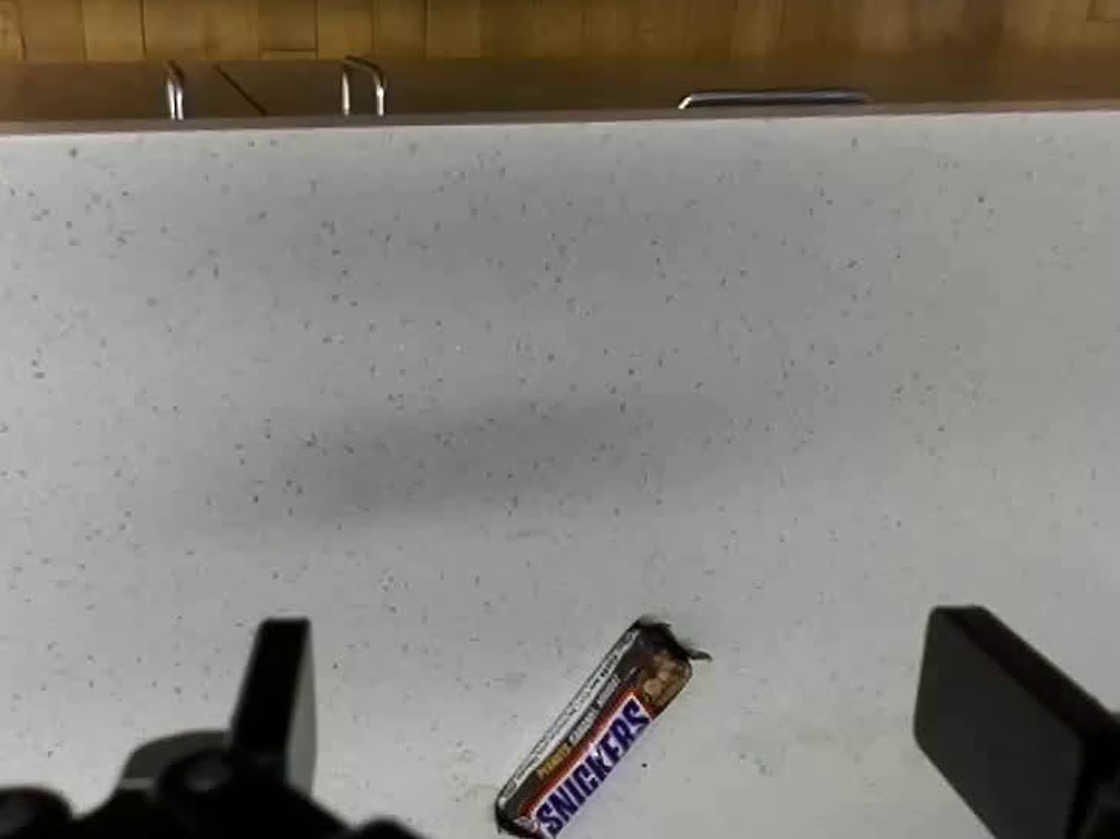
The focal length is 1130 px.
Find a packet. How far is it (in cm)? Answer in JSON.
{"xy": [595, 733], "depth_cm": 49.6}
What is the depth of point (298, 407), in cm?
41.9
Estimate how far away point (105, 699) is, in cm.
45.5
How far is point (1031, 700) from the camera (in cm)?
13.0
